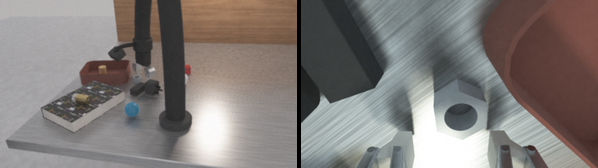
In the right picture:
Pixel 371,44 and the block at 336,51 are 2 centimeters apart.
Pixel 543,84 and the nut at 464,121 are 6 centimeters apart.
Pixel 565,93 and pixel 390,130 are 13 centimeters apart.
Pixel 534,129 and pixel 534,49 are 7 centimeters apart.
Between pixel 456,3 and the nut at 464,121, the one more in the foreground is pixel 456,3.
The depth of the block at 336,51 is 10 centimeters.
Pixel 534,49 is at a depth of 12 centimeters.
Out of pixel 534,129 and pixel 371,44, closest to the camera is pixel 371,44.
